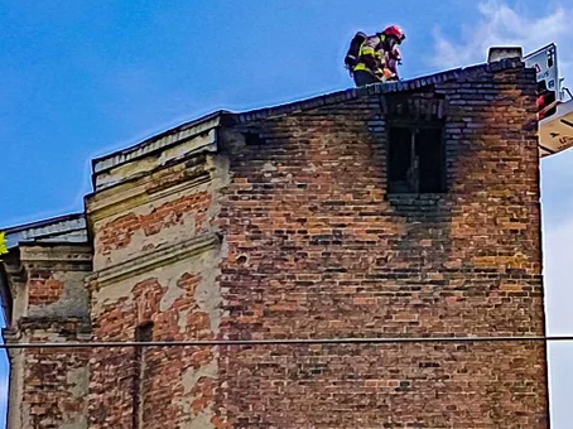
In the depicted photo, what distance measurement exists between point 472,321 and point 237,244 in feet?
7.97

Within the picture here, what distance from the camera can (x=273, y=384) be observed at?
1541 cm

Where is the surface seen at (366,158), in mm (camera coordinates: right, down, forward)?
(797, -560, 16228)

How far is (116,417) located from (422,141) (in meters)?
4.16

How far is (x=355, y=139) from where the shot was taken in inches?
642

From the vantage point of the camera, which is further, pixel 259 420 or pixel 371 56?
pixel 371 56

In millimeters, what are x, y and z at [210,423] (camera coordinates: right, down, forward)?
(-725, 1980, 15463)

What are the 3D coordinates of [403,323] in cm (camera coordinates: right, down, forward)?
(111, 104, 1551)

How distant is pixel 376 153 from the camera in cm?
1625

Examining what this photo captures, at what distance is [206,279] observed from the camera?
1611 cm

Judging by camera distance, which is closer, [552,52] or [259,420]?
[259,420]

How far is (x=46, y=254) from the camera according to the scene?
709 inches

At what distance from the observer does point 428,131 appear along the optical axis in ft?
53.7

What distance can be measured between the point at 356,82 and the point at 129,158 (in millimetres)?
2635

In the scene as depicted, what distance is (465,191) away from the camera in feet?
52.5

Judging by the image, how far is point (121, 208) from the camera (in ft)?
57.0

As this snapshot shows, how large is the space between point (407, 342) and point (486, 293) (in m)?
1.04

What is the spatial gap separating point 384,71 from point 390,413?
4.45 metres

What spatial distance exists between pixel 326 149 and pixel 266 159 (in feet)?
1.97

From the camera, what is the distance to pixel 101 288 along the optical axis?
56.8 ft
